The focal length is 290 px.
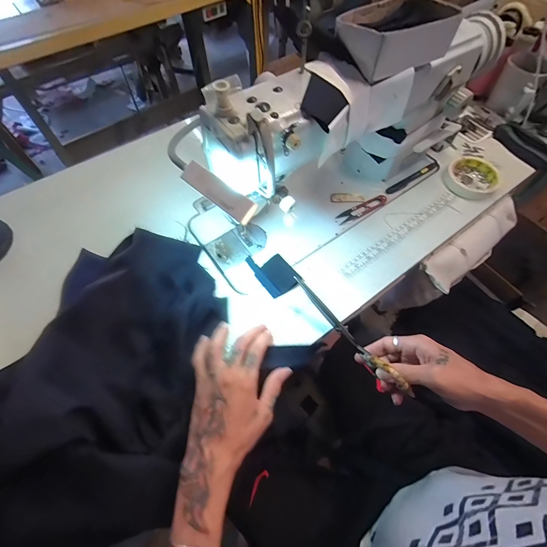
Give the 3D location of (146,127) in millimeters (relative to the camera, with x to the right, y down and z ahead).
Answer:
(-681, -784, 1572)

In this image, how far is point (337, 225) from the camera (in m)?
0.510

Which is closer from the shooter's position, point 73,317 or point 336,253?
point 73,317

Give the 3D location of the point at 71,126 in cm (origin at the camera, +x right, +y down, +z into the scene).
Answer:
(-124.0, -90.2, 179.9)

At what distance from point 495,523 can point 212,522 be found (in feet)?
0.824

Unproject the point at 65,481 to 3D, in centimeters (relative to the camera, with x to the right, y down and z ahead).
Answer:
(-21.2, 21.1, 29.9)

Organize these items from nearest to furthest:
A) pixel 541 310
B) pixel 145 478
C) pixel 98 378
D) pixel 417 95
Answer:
pixel 145 478, pixel 98 378, pixel 417 95, pixel 541 310

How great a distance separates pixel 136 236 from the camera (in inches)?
18.25

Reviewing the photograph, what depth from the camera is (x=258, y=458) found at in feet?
1.726

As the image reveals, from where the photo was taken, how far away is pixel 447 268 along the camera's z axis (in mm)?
500

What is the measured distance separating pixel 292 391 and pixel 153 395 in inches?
31.82

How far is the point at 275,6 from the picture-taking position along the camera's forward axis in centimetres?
114.6

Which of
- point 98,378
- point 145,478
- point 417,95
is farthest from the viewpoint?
point 417,95

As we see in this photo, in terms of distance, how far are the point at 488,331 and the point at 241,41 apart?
2019mm

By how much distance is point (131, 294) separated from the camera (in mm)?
422

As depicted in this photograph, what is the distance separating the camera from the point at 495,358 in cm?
62.5

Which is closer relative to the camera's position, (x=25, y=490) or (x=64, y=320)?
(x=25, y=490)

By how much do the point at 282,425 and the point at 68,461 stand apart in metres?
0.815

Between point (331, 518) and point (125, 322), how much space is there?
45.1 cm

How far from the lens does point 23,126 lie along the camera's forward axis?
1826mm

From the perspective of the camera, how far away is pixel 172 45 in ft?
5.802

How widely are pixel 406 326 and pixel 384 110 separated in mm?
477

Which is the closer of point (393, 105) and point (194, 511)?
point (194, 511)
